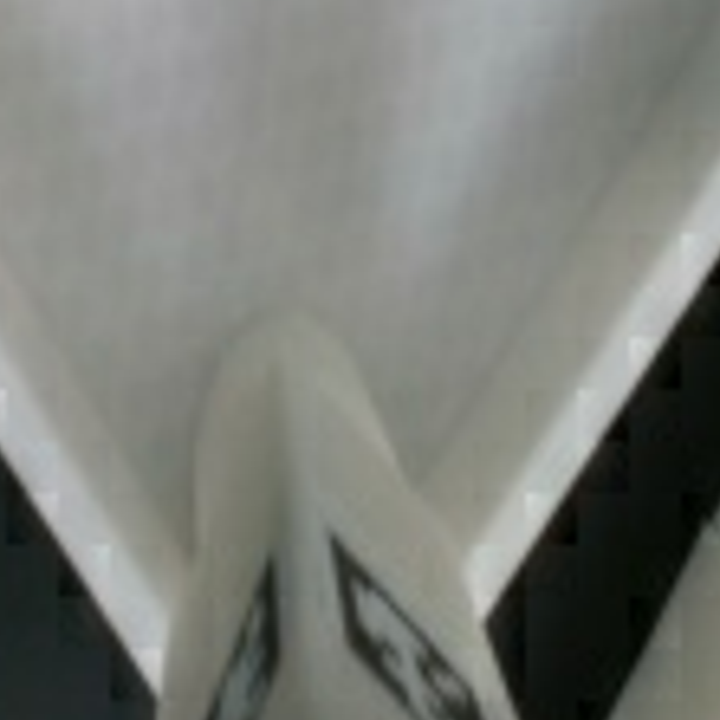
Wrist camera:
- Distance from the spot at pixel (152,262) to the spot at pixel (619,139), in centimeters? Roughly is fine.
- About 8 centimeters.
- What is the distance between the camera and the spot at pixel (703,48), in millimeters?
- About 184 millimeters.
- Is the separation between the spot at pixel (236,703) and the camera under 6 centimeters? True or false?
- False.
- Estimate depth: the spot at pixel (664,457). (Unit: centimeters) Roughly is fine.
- About 20 centimeters.
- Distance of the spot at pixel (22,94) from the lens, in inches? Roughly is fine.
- About 6 inches.
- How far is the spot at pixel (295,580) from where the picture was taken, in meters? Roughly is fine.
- About 0.09 meters.
